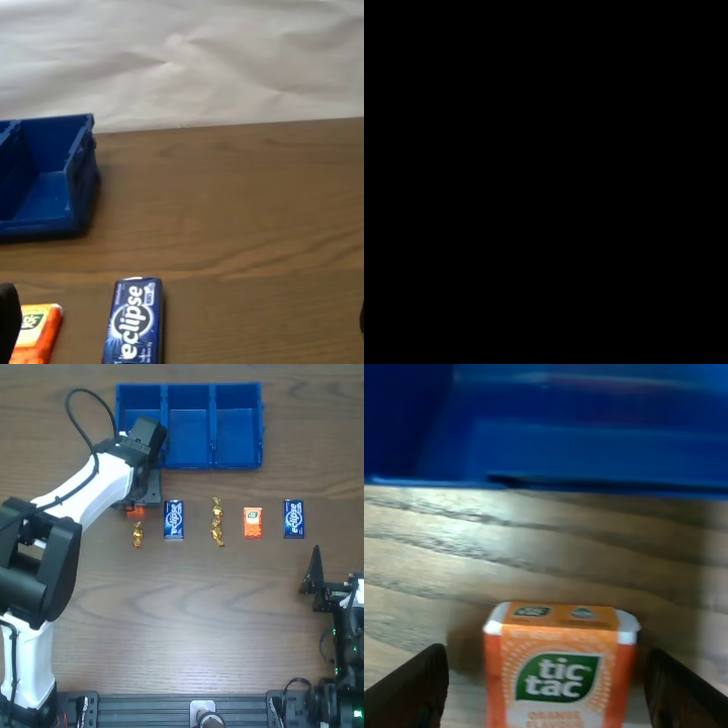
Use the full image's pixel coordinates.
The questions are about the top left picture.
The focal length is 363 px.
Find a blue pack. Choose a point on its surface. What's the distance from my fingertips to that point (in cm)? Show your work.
Where the fingertips would meet: at (194, 286), depth ≈ 9.9 cm
Blue pack: at (131, 325), depth ≈ 25.8 cm
Forward = object depth - fingertip depth = 25.8 - 9.9 = 15.9 cm
Right of the fingertips ≈ -4.4 cm
Down from the fingertips ≈ 7.7 cm
Distance = √(forward² + right² + down²) = √(15.9² + (-4.4)² + 7.7²) = 18.2 cm
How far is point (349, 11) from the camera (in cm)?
54.4
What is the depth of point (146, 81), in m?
0.580
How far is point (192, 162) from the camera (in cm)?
52.0
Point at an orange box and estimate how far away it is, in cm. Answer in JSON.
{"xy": [36, 327], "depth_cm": 26.9}
